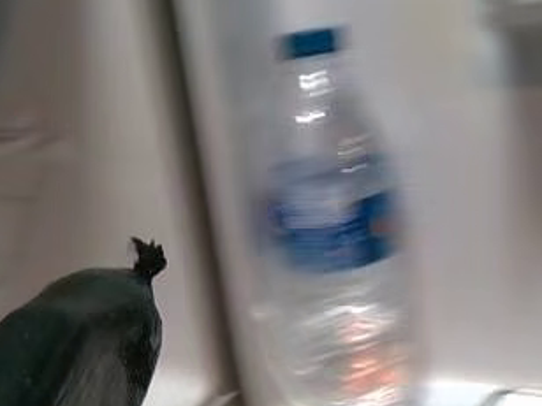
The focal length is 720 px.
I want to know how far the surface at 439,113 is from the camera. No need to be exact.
approx. 353 millimetres
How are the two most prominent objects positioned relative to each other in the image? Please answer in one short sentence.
The clear bottle is to the right of the dark, rounded object with the frayed tip.
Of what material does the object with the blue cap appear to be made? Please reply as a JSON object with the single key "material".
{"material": "plastic"}
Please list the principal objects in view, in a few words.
A clear bottle; a dark, rounded object with a frayed tip
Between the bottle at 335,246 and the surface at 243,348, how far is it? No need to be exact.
approx. 133 millimetres
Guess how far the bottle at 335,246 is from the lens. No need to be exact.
approx. 370 millimetres
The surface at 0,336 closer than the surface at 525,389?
yes
